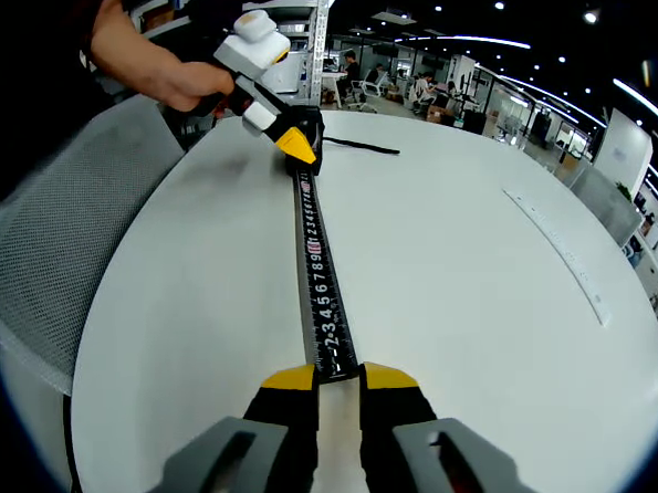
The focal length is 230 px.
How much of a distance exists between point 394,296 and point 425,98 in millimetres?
5511

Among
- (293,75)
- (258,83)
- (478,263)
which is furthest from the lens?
(293,75)

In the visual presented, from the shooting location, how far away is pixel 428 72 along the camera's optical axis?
4287 millimetres

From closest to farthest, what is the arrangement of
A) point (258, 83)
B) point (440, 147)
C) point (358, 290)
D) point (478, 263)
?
1. point (358, 290)
2. point (478, 263)
3. point (258, 83)
4. point (440, 147)

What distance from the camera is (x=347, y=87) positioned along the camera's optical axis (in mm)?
3927

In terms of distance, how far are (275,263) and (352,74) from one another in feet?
16.904

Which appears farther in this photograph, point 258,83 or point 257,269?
point 258,83

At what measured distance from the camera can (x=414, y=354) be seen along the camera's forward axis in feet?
0.450

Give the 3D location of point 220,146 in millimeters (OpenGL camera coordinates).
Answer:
(-207, 189, -380)

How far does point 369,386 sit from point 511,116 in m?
6.314

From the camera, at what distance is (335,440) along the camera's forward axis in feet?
0.318

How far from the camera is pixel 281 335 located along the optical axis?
14.4cm

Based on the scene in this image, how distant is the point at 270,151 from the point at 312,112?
0.396 feet

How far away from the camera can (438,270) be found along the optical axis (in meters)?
0.191

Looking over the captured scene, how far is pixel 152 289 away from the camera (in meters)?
0.158

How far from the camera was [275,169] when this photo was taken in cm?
30.7

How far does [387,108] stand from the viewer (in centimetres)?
415.2

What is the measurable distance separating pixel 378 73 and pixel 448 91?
5.401ft

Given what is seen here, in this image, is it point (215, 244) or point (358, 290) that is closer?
point (358, 290)

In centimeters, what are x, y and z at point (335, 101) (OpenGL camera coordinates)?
(9.1, 288.6, -399.8)

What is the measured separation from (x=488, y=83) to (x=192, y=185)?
21.412ft

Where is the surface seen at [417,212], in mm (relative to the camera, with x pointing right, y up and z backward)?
(101, 39, -252)

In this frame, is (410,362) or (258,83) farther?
(258,83)
